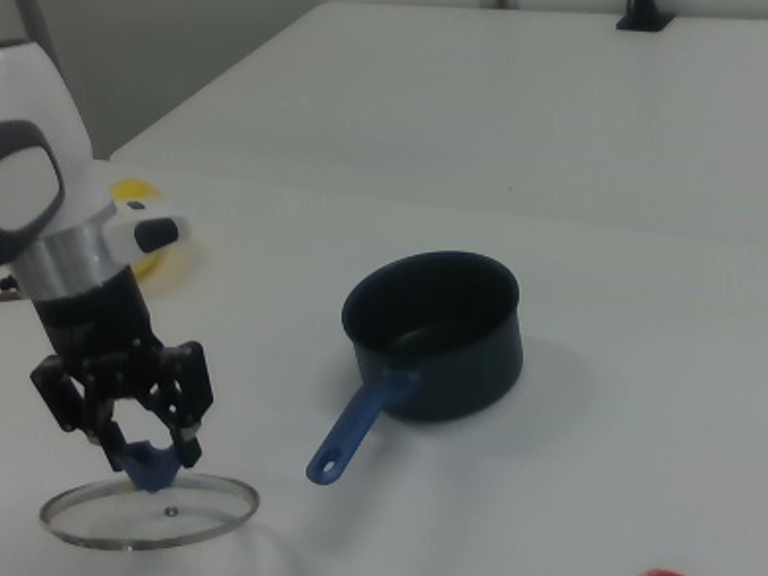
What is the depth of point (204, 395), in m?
0.939
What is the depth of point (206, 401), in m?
0.941
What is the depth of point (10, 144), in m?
0.769
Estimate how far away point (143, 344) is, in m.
0.908
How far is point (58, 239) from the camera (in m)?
0.842
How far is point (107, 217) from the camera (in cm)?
86.8
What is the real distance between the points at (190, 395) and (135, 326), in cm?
6.7
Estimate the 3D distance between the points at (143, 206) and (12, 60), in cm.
14.7
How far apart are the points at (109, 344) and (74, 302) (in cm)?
4.0
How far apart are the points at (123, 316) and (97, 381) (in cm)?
6.7
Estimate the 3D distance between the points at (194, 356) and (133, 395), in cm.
5.7
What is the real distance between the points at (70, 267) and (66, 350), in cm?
7.4
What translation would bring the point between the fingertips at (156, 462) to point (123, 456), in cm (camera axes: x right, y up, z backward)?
-2.9, 0.4, -0.7
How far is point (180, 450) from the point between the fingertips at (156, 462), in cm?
4.0
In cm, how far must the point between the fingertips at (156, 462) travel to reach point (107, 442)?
4.2
